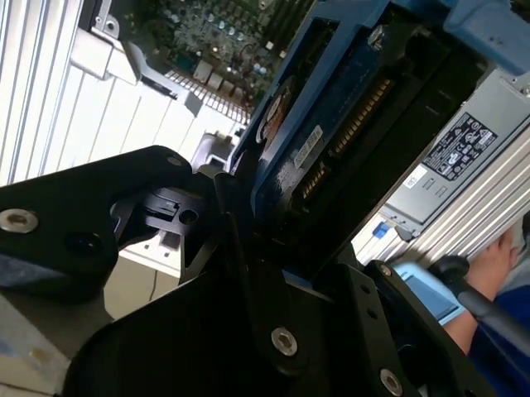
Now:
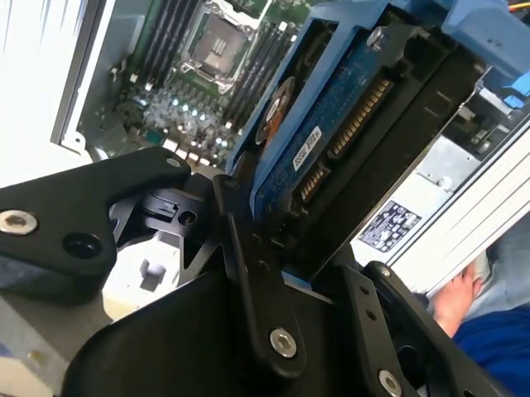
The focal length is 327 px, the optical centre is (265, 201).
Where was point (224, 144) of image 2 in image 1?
[263, 71]
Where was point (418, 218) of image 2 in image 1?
[494, 137]
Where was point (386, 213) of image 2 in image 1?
[458, 129]
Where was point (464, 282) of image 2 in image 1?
[501, 250]
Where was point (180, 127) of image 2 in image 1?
[214, 49]
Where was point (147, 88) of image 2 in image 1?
[180, 1]
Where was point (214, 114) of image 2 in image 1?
[253, 35]
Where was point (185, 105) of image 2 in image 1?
[222, 22]
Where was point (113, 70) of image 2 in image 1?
out of view
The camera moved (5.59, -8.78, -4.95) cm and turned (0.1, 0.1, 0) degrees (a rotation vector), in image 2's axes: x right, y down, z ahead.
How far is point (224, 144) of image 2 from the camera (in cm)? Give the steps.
Match in image 1: (263, 71)
Lens distortion: small
Corrected for the turn = (263, 71) rotated by (-0.1, -0.1, 0) degrees = (262, 72)
Shift in y = 72 - 144 = -72 px
Pixels from centre = 72 - 201 = -129 px
Depth = (focal length * move down - pixels from centre * move ahead) / shift = (327 * (-8.78) - (-129) * (-4.95)) / (-72) = (-2871.06 - 638.55) / (-72) = -3509.61 / (-72) = 48.7 cm
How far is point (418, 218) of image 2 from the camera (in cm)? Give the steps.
Match in image 1: (494, 137)
Lens distortion: small
Corrected for the turn = (494, 137) rotated by (-0.1, -0.1, 0) degrees = (493, 138)
Shift in y = 138 - 218 = -80 px
Pixels from centre = 138 - 201 = -63 px
Depth = (focal length * move down - pixels from centre * move ahead) / shift = (327 * (-8.78) - (-63) * (-4.95)) / (-80) = (-2871.06 - 311.85) / (-80) = -3182.91 / (-80) = 39.8 cm
